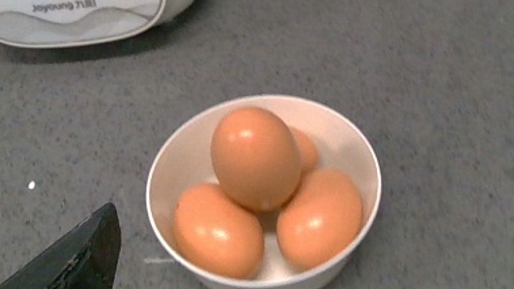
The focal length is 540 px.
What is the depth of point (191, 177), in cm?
30.0
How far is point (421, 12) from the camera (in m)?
0.461
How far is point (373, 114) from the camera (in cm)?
36.9
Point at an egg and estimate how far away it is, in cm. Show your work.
Position in the image: (220, 236)
Edges: (178, 203), (258, 267)
Span in pixels = √((258 − 178)² + (267 − 203)²) = 102 px
Actual span ≈ 5.1 cm
Depth = focal length × actual span / span in pixels = 540 × 5.1 / 102 = 27.0 cm
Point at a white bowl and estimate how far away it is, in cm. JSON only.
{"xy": [181, 166], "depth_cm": 29.7}
